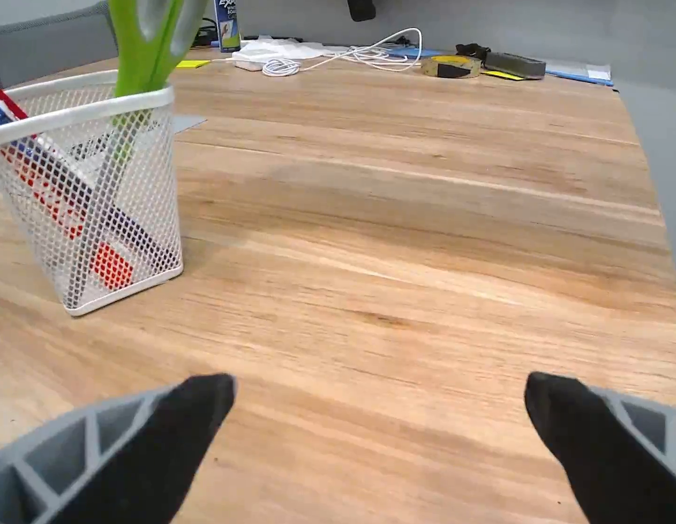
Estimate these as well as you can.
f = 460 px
Which of the two, point (475, 273) or point (581, 8), is further from the camera? Answer in JSON.
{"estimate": "point (581, 8)"}
Which of the two, point (511, 150) or point (409, 181), is further from the camera? Answer in JSON.
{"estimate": "point (511, 150)"}
Which of the two, point (123, 97) or point (630, 408), is further from the camera? Answer in JSON.
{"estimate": "point (123, 97)"}
What depth does the camera see point (97, 388) at (inches)? Answer in JSON.
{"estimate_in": 8.2}
need distance point (409, 181) to point (630, 408)
[inches] Answer in JSON.
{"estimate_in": 13.0}
